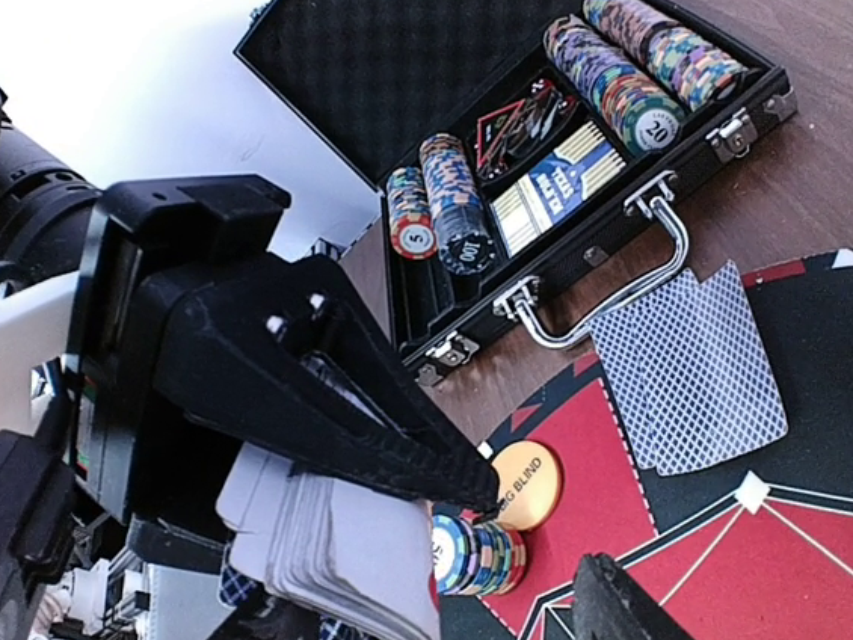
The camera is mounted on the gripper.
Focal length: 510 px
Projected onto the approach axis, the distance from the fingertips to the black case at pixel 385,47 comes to 41.1 cm.
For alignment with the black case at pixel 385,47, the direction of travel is left.
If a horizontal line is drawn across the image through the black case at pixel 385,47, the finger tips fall below it.
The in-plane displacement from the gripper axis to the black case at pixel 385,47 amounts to 4.8 cm to the left and 13.6 cm up.
